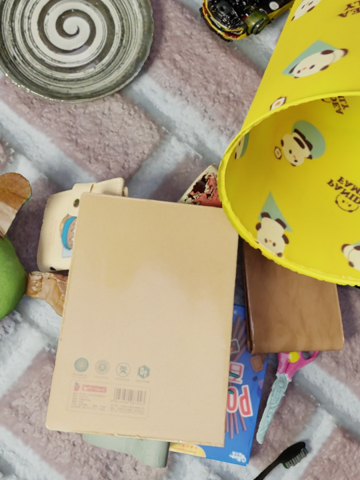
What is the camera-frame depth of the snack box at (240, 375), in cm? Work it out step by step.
Opposite edges: (242, 306), (174, 452)
True size across the view ≈ 16.4 cm
Apparent size = √((242 − 174)² + (452 − 306)²) = 161 px
Focal length ≈ 610 px
Distance from the camera = focal length × true size ÷ apparent size = 610 × 16.4 ÷ 161 = 62.1 cm
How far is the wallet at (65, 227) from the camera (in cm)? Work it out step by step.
Opposite edges: (116, 177), (42, 271)
True size across the view ≈ 11.8 cm
Apparent size = √((116 − 42)² + (271 − 177)²) = 120 px
Distance from the camera = focal length × true size ÷ apparent size = 610 × 11.8 ÷ 120 = 60.0 cm
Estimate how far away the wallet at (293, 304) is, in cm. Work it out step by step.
Opposite edges: (255, 249), (255, 353)
True size across the view ≈ 10.7 cm
Apparent size = 353 − 249 = 104 px
Distance from the camera = focal length × true size ÷ apparent size = 610 × 10.7 ÷ 104 = 62.8 cm
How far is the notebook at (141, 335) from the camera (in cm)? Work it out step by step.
Opposite edges: (159, 200), (136, 438)
True size across the view ≈ 20.6 cm
Apparent size = √((159 − 136)² + (438 − 200)²) = 239 px
Distance from the camera = focal length × true size ÷ apparent size = 610 × 20.6 ÷ 239 = 52.6 cm
